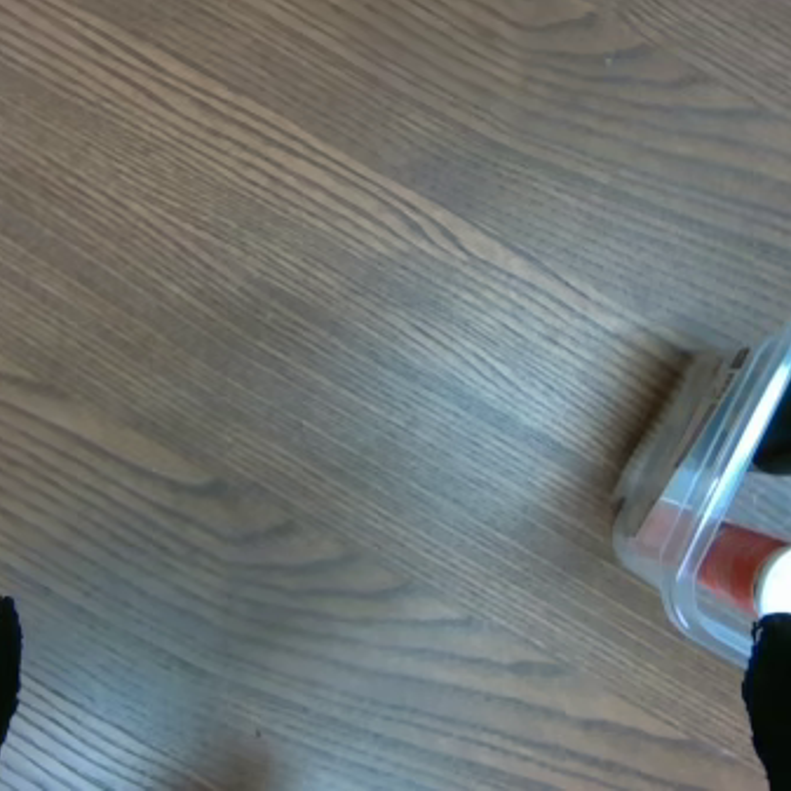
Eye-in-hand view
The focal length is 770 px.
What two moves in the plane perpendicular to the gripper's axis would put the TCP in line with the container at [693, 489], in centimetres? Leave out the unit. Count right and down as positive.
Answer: [+11, +9]
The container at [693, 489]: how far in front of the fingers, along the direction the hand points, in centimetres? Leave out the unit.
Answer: 16
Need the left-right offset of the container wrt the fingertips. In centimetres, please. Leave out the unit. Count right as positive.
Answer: +11
